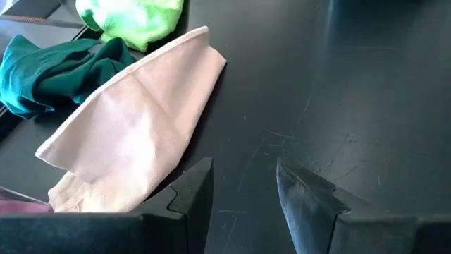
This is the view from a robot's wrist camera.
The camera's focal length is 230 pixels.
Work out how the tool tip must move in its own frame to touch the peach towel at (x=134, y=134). Left: 10.1 centimetres, then down: 2.5 centimetres, then forward: 10.9 centimetres.
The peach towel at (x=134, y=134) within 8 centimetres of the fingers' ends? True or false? False.
